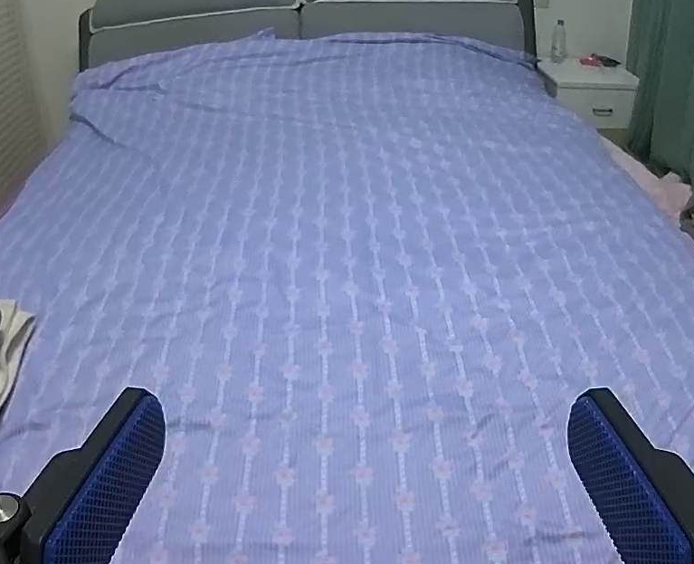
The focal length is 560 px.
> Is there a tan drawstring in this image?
No
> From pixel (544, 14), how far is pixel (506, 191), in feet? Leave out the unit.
5.0
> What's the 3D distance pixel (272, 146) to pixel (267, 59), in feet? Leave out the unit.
1.8
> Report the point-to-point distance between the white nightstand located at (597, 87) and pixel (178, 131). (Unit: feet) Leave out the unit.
5.7
